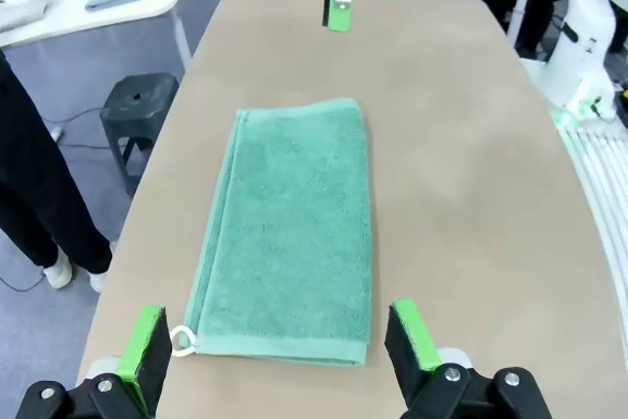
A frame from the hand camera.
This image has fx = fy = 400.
The span of the mint green towel at x=295, y=224 from edge to edge is 7 inches.
The mint green towel at x=295, y=224 and the small white tag at x=182, y=342 differ in depth, and the closer of them is the small white tag.
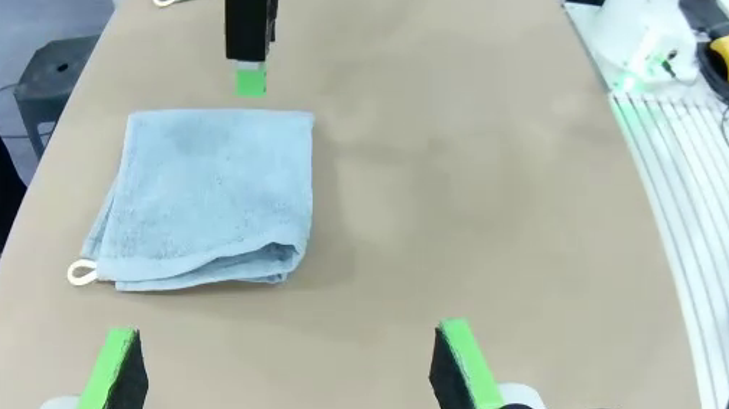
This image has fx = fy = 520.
The span of the pale grey-blue towel at x=206, y=198 from edge to edge is 7 inches.
The pale grey-blue towel at x=206, y=198 and the stool at x=59, y=77 differ in depth, and the closer of them is the pale grey-blue towel.
